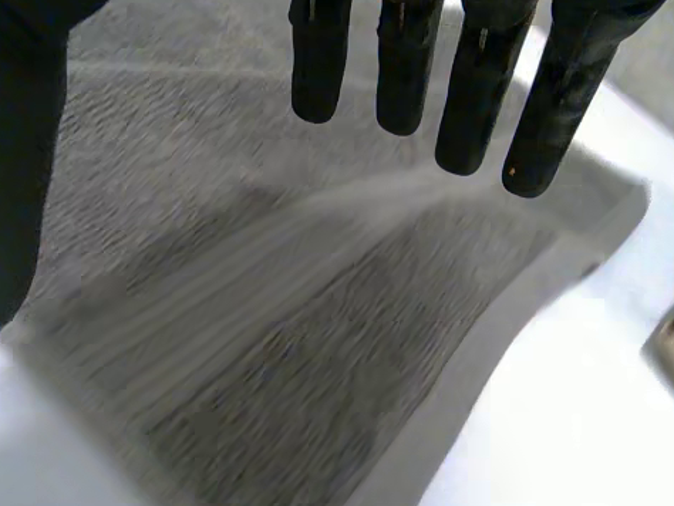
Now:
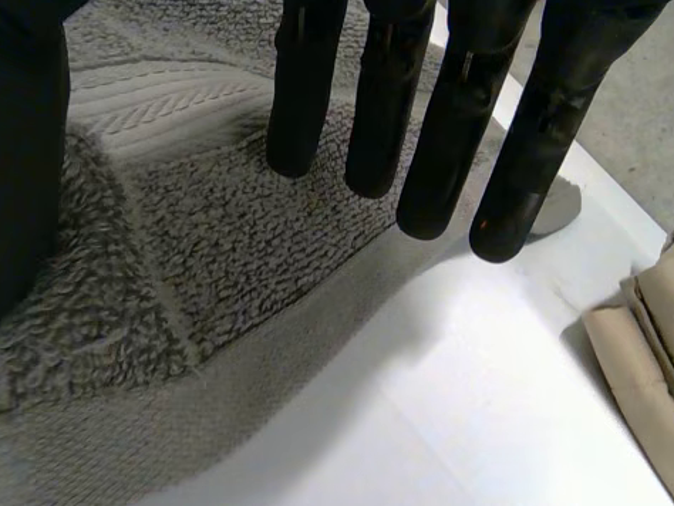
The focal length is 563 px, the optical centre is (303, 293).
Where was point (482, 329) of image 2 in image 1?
[569, 372]
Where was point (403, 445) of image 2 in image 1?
[522, 497]
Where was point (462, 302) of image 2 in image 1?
[550, 350]
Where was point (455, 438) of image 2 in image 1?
[560, 482]
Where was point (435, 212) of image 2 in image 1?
moved
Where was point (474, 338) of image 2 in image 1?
[563, 384]
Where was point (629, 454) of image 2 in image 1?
out of view
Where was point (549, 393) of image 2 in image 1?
[632, 419]
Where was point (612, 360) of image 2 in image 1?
out of view
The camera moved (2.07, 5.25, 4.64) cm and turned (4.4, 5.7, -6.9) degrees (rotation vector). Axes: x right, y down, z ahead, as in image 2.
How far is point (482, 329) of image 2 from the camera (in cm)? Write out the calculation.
In image 1: (569, 372)
Lens distortion: small
Corrected for the turn = (569, 372) rotated by (-4.4, -5.7, 6.9) degrees = (493, 440)
Shift in y = 440 - 329 = 111 px
Pixels from centre = 440 - 293 = 147 px
Depth = (focal length · move down - pixels from centre · move ahead) / shift = (563 · 5.25 - 147 · 4.64) / 111 = (2955.75 - 682.08) / 111 = 2273.67 / 111 = 20.5 cm
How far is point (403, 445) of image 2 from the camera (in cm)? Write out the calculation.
In image 1: (522, 497)
Lens distortion: small
Corrected for the turn = (522, 497) rotated by (-4.4, -5.7, 6.9) degrees = (437, 562)
Shift in y = 562 - 445 = 117 px
Pixels from centre = 562 - 293 = 269 px
Depth = (focal length · move down - pixels from centre · move ahead) / shift = (563 · 5.25 - 269 · 4.64) / 117 = (2955.75 - 1248.16) / 117 = 1707.59 / 117 = 14.6 cm
